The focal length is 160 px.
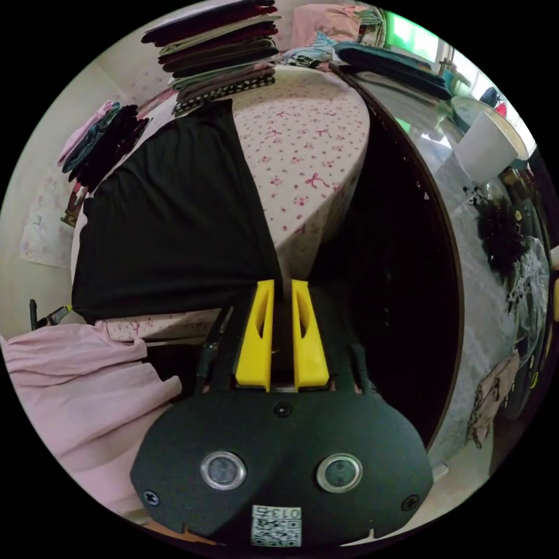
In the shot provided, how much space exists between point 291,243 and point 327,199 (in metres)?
0.08

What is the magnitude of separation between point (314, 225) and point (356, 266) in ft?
2.57

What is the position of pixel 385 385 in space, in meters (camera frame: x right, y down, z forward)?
(0.420, 0.398, 0.478)

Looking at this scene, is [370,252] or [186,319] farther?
[370,252]

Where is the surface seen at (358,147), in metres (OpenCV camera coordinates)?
(0.142, -0.241, 0.209)

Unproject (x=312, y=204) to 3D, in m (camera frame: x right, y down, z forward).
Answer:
(0.047, -0.109, 0.207)

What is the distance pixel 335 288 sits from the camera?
3.128 feet

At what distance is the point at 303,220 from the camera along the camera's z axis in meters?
0.21

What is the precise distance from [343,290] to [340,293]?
2.8 centimetres

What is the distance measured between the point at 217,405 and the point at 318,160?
1.008ft

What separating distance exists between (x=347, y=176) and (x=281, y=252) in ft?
0.53

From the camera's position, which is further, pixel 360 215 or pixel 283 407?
pixel 360 215

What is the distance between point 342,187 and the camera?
219 mm

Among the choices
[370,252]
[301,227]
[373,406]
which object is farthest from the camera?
[370,252]

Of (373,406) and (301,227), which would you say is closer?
(373,406)

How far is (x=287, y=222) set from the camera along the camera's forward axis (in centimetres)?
20.8

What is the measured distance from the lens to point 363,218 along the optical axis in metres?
0.87

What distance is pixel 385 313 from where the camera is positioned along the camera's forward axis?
1.632 ft

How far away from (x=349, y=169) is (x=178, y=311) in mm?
345

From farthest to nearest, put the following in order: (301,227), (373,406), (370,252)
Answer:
(370,252), (301,227), (373,406)

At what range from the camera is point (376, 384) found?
55.6 centimetres

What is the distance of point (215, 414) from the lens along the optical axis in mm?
43

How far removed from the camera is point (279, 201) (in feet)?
0.70
